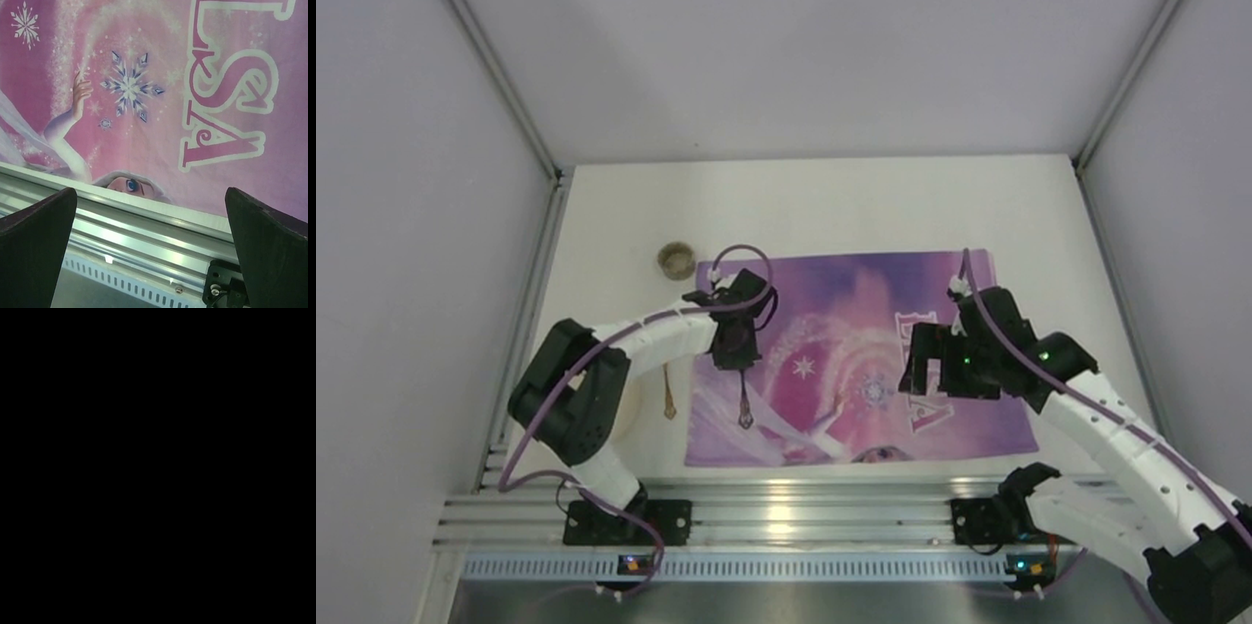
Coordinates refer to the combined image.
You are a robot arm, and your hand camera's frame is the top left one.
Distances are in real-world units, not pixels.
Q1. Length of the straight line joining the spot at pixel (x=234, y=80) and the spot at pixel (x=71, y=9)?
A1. about 164 mm

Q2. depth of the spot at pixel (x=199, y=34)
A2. about 204 mm

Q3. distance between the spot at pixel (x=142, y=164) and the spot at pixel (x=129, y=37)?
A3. about 125 mm

